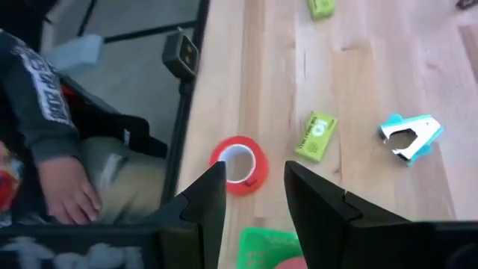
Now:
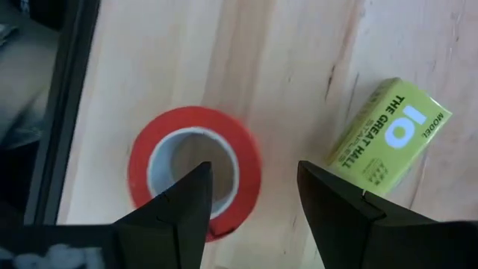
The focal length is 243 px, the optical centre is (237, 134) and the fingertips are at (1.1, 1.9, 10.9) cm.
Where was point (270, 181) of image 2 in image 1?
[272, 160]
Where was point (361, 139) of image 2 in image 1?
[304, 136]
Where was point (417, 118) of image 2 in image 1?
[324, 123]
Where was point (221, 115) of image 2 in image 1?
[245, 137]
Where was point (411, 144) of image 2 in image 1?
[324, 133]
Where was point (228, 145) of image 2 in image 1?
[249, 149]
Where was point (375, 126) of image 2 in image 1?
[308, 130]
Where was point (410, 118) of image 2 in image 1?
[321, 124]
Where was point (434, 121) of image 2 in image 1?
[331, 122]
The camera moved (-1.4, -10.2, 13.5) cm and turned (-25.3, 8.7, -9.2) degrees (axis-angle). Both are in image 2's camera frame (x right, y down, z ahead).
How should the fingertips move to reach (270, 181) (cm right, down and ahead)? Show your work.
Match in image 1: (272, 160)
Lens distortion: small
With the camera's turn undone = (272, 160) rotated by (25.3, -8.7, 9.2) degrees = (239, 53)
Disparity in y = 53 - 181 = -128 px
Pixels from centre = 53 - 134 = -81 px
Depth = (focal length × move down - pixels from centre × move ahead) / disparity = (243 × (-10.2) - (-81) × 13.5) / (-128) = (-2478.6 - (-1093.5)) / (-128) = -1385.1 / (-128) = 10.8 cm
Right of the camera = (x - centre x) × depth / focal length = (270 - 237) × 10.8 / 243 = 1.5 cm
Down from the camera = (y - centre y) × depth / focal length = (181 - 134) × 10.8 / 243 = 2.1 cm
From the fingertips = (right, down, depth) - fingertips = (1.5, 2.1, 10.8) - (1.1, 1.9, 10.9) = (0.4, 0.2, -0.1) cm
If I closed now, would that point be between the fingertips? yes
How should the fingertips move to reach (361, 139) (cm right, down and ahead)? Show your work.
Match in image 1: (304, 136)
Lens distortion: small
With the camera's turn undone = (304, 136) rotated by (25.3, -8.7, 9.2) degrees = (277, 33)
Disparity in y = 33 - 139 = -106 px
Pixels from centre = 33 - 134 = -101 px
Depth = (focal length × move down - pixels from centre × move ahead) / disparity = (243 × (-10.2) - (-101) × 13.5) / (-106) = (-2478.6 - (-1363.5)) / (-106) = -1115.1 / (-106) = 10.5 cm
Right of the camera = (x - centre x) × depth / focal length = (361 - 237) × 10.5 / 243 = 5.4 cm
Down from the camera = (y - centre y) × depth / focal length = (139 - 134) × 10.5 / 243 = 0.2 cm
From the fingertips = (right, down, depth) - fingertips = (5.4, 0.2, 10.5) - (1.1, 1.9, 10.9) = (4.3, -1.7, -0.4) cm
If I closed now, would that point be between the fingertips? maybe
